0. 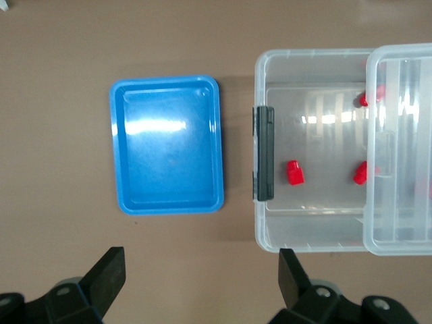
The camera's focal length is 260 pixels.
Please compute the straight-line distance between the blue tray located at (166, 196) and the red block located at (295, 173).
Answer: 325 millimetres.
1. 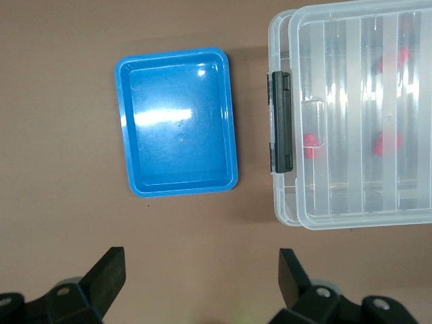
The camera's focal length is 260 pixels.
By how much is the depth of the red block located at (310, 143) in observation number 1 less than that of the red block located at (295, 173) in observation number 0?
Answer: 137 millimetres.
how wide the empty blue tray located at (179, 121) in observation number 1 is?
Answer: 264 millimetres.
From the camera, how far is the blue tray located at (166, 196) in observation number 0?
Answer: 674 millimetres.
